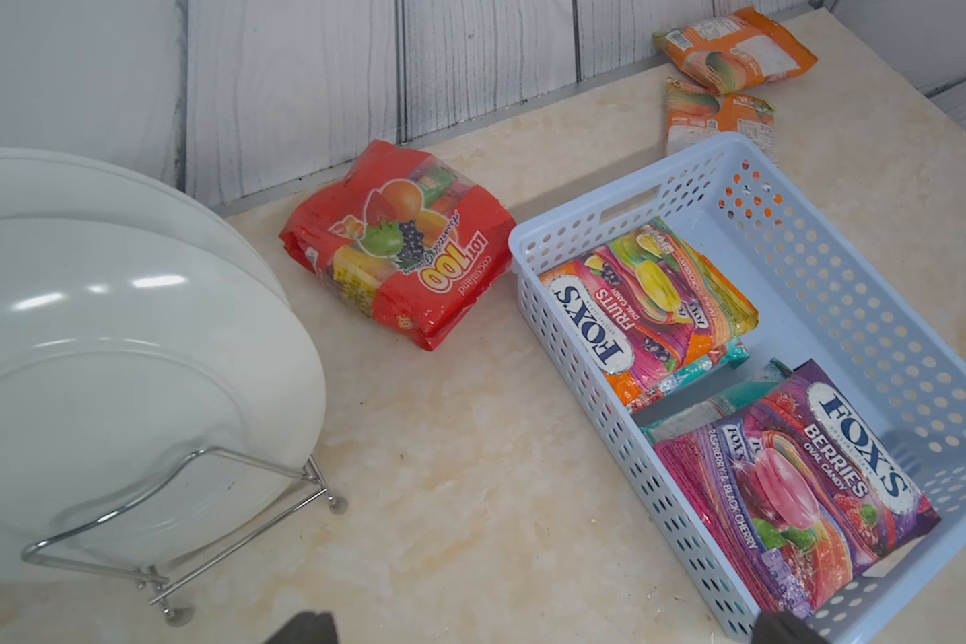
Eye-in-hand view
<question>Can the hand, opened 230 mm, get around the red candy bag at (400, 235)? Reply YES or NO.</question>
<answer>YES</answer>
